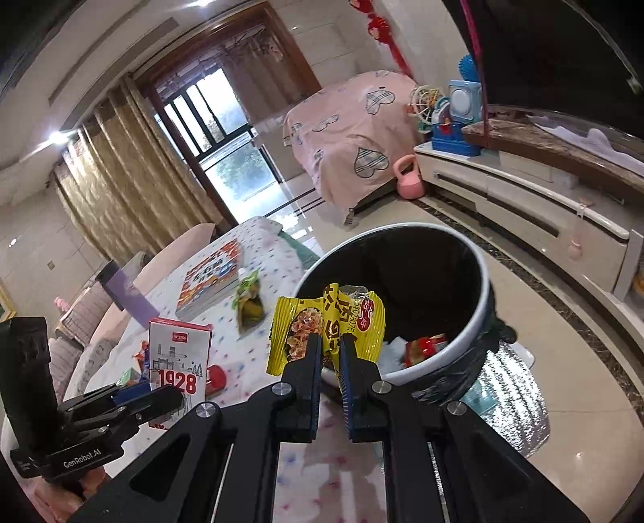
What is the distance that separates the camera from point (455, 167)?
88.8 centimetres

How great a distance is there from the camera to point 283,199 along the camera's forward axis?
276.5 cm

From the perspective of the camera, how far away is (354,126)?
1261 mm

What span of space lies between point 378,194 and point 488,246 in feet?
2.626

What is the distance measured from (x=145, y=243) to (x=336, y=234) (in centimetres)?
204.3

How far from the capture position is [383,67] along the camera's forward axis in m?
1.221

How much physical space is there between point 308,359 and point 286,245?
0.436m

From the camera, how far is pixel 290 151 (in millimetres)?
3151

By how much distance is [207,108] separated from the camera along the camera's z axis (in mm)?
2668

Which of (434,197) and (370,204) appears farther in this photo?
(370,204)

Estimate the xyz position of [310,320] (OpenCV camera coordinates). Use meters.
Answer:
(-0.009, 0.022, 0.127)

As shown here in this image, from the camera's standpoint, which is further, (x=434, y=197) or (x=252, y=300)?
(x=434, y=197)

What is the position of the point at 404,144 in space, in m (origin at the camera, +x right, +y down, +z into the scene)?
(0.431, -0.743, 1.210)

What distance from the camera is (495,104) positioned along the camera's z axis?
0.614 meters

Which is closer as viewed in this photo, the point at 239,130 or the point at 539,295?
the point at 539,295

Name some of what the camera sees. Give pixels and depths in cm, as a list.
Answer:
- yellow snack wrapper (328,322): 12.2 cm
- white bin (481,322): 15.7 cm
- TV stand (535,209): 54.5 cm

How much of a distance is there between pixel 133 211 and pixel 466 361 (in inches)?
108.12

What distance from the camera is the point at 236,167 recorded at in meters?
3.255
